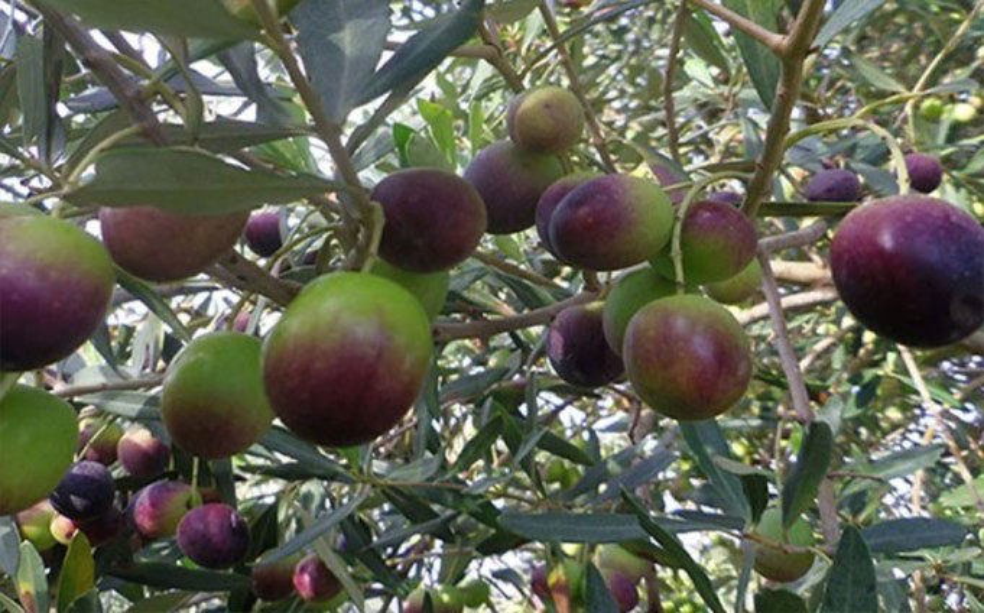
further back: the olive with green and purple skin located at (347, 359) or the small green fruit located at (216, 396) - the small green fruit
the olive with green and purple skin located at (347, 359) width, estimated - 0.8 inches
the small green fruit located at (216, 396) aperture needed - 0.8 inches
